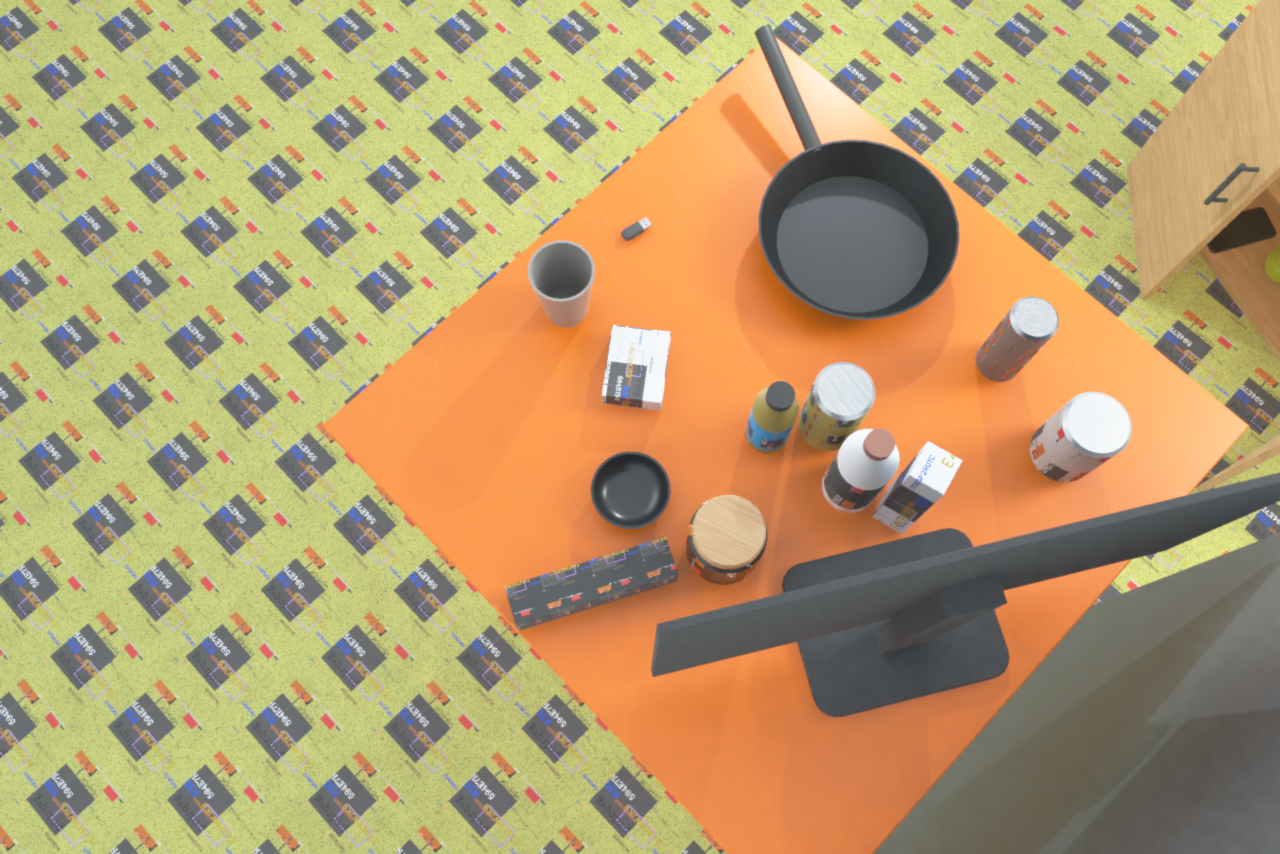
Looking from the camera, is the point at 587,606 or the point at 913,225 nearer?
the point at 587,606

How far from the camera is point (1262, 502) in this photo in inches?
36.31

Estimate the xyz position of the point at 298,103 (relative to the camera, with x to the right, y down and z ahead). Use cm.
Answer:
(-73.6, -69.7, 237.4)

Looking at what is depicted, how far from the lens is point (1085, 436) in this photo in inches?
45.89

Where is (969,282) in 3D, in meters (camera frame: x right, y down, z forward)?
(0.401, -0.176, 1.341)

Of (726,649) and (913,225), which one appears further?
(913,225)

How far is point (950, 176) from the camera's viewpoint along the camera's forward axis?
7.628ft

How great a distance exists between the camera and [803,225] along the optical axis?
1359 millimetres

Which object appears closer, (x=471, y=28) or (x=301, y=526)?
(x=301, y=526)

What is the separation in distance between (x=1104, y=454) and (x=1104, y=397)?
64 millimetres

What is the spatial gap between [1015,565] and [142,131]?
6.953 ft

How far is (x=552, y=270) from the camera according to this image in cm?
128.9

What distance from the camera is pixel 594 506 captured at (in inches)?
48.34

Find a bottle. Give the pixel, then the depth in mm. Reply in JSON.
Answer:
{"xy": [860, 469], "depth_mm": 1128}

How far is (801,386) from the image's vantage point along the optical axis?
1299 mm

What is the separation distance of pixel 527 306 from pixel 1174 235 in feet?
4.623

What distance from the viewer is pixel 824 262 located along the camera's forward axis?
1.344 metres

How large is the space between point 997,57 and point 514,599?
6.017ft
